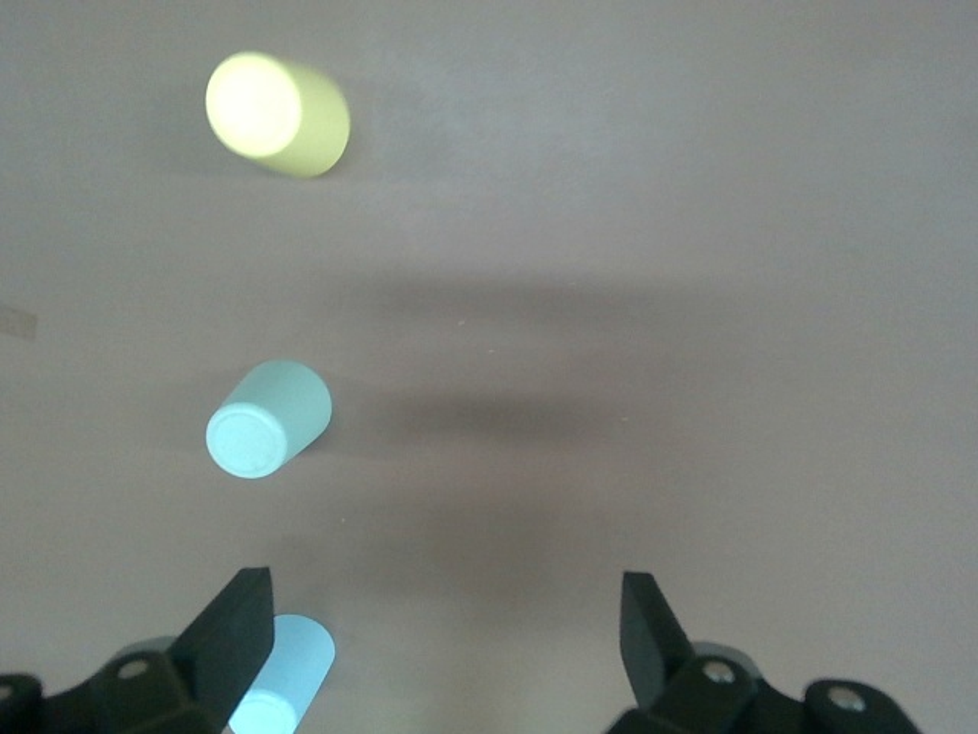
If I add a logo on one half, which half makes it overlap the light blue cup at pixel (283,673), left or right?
left

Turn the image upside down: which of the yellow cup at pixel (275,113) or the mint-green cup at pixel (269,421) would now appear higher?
the mint-green cup

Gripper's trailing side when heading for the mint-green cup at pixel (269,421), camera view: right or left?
right

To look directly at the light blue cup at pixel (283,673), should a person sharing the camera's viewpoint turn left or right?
left

